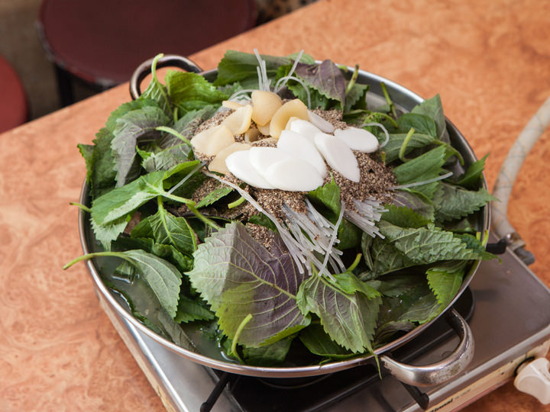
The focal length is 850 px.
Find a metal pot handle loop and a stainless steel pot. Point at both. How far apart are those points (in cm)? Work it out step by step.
Metal pot handle loop: at (441, 366), depth ≈ 63.3 cm
Stainless steel pot: at (332, 367), depth ≈ 62.6 cm
Gap in the image plane ≈ 8.1 cm
Depth gap = 63.3 − 62.6 = 0.7 cm
Total distance = √(gap in the image plane² + depth gap²) = √(8.1² + 0.7²) = 8.1 cm
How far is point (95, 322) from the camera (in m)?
0.832
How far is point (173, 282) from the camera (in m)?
0.681
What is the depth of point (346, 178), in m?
0.702
